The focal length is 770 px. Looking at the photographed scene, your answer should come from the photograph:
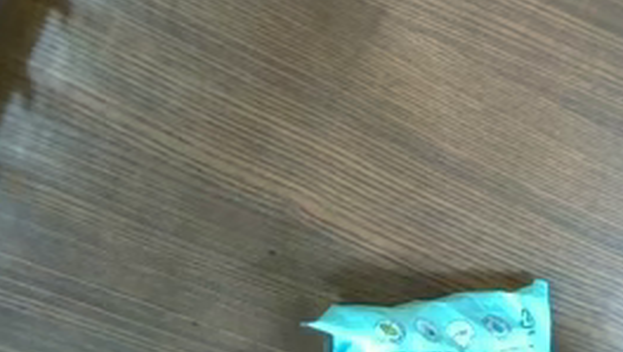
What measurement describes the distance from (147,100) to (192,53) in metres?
0.03

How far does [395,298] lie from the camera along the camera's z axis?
1.170 ft

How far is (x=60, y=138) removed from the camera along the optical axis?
32.8 cm

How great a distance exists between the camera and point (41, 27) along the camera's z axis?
321 millimetres

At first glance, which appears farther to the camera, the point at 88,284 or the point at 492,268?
the point at 492,268

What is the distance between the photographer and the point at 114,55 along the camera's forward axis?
326mm

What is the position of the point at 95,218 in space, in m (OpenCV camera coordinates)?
(-0.092, 0.018, 0.335)

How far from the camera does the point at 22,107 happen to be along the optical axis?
0.32 meters

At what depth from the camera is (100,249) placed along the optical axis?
33.7 centimetres

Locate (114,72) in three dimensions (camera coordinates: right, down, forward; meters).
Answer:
(-0.084, -0.045, 0.327)

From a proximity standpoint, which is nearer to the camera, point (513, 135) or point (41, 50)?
point (41, 50)

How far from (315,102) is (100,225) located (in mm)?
107

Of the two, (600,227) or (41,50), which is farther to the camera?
(600,227)

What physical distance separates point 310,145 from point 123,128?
0.08m

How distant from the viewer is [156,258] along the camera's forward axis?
1.116ft

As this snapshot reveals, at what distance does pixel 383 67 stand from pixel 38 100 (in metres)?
0.15

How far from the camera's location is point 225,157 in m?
0.34

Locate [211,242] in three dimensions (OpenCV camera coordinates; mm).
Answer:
(-44, 28, 342)

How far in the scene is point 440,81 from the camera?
0.35 meters

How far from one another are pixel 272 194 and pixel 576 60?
155mm

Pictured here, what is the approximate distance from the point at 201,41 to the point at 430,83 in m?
0.10
